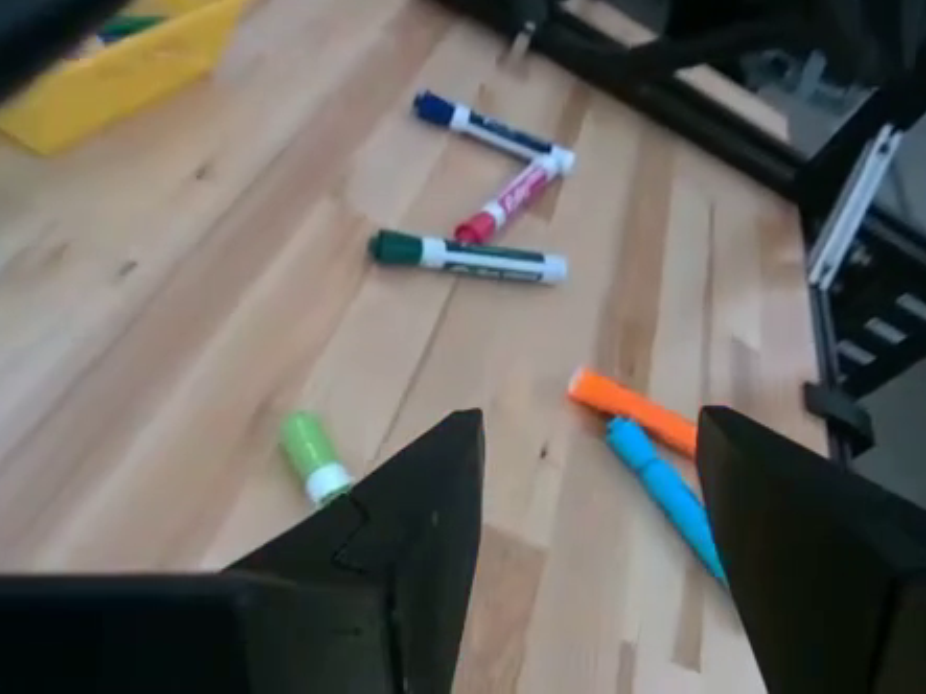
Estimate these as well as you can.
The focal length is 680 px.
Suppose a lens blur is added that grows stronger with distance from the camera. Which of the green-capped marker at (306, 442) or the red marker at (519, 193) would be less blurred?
the green-capped marker
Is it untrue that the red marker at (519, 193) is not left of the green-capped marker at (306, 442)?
no
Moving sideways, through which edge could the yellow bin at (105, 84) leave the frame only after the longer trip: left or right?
right
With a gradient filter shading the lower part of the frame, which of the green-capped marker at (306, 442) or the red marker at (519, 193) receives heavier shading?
the green-capped marker
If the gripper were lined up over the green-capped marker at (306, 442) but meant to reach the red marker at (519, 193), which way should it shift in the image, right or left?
right
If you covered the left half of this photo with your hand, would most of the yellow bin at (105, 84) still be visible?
no
